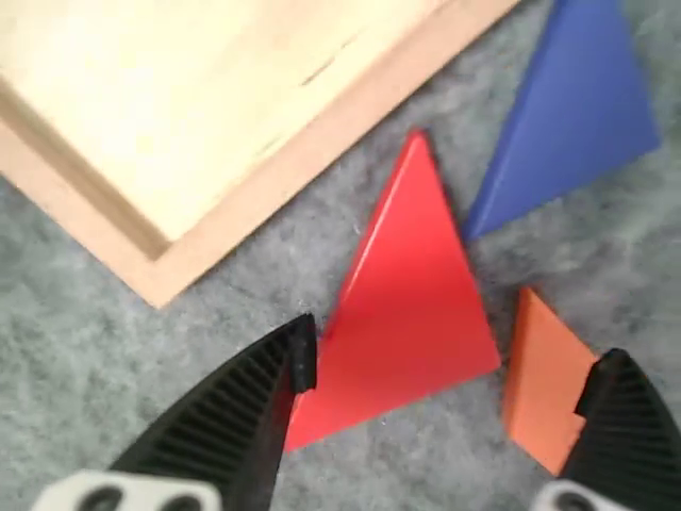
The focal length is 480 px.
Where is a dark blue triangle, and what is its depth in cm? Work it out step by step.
Pixel: (575, 118)
Edges: (512, 108), (633, 157)
Span in pixels = sqrt((633 - 512)^2 + (157 - 108)^2) = 131 px
True span: about 3.1 cm
Depth = focal length * true span / span in pixels = 480 * 3.1 / 131 = 11.4 cm
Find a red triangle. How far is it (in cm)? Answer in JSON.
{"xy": [410, 309], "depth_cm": 12.4}
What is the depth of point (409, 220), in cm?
11.5
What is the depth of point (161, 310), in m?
0.132
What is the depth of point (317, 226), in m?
0.126
